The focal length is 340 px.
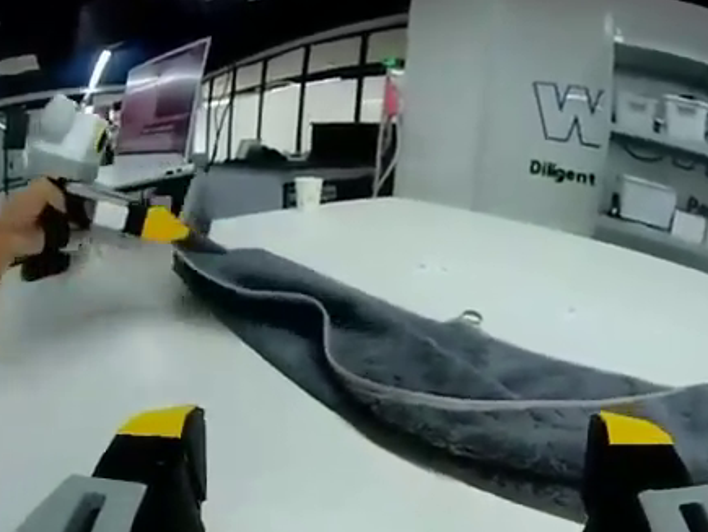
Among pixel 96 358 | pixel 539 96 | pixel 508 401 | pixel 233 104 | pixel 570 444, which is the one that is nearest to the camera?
pixel 570 444

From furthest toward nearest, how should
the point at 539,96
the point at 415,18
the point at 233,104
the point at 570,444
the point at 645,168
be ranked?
the point at 233,104 > the point at 415,18 > the point at 539,96 > the point at 645,168 > the point at 570,444

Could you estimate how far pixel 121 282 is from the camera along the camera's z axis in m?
0.395

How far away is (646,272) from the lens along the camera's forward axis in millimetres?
539

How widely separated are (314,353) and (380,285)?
0.181m

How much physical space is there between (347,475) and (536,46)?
9.615 ft

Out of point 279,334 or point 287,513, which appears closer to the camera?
point 287,513

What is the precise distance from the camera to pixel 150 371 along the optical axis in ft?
0.789

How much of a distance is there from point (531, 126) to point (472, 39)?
86.4cm

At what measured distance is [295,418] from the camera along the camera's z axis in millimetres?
215

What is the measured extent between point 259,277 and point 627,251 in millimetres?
884

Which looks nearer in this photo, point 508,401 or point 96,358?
point 508,401

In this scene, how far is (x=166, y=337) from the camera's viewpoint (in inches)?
11.46

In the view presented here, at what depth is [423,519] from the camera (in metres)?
0.142

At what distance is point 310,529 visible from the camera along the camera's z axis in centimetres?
13.6

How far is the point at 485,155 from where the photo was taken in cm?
248.4

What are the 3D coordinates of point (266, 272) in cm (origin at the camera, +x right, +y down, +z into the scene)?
(-11.5, 0.9, 44.1)

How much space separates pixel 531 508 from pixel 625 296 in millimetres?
440

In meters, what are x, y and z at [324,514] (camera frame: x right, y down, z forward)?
(-0.018, 0.130, 0.145)

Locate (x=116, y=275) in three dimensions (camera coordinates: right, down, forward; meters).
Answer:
(-0.344, 0.016, 0.411)

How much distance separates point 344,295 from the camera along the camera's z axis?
386mm

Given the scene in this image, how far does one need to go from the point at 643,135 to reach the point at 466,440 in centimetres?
205.5

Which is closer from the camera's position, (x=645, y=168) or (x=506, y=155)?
(x=645, y=168)
